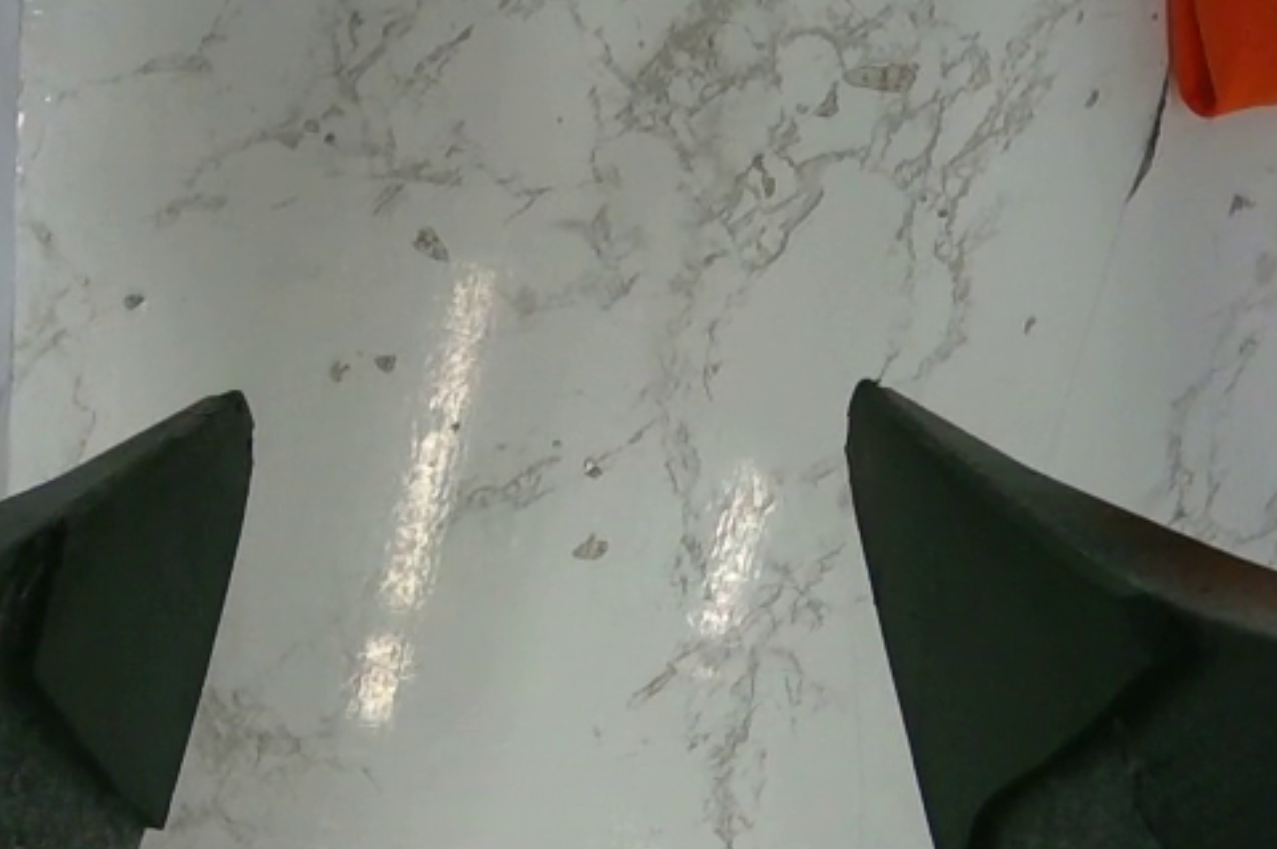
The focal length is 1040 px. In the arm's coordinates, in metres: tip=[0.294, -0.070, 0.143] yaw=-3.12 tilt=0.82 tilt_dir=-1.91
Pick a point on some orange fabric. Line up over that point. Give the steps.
Orange fabric: pixel (1275, 19)
Spot straight below the gripper: (372, 297)
Offset right in the image ≈ 0.299 m
Offset up in the image ≈ 0.081 m
Image right, in the arm's axes = (cos(yaw), sin(yaw)) = (cos(-3.12), sin(-3.12)) = (-1.000, -0.022)
Image up, in the arm's axes = (-sin(yaw), cos(yaw)) = (0.022, -1.000)
Move = offset right × image right + offset up × image up = 0.299 × (-1.000, -0.022) + 0.081 × (0.022, -1.000) = (-0.297, -0.088) m
Goal = tip + move = (0.294, -0.070) + (-0.297, -0.088) = (-0.003, -0.158) m
Distance to move = √((-0.297)² + (-0.088)²) = 0.310 m
Lined up already (within 0.02 m)? 0.310 ≥ 0.02, so no
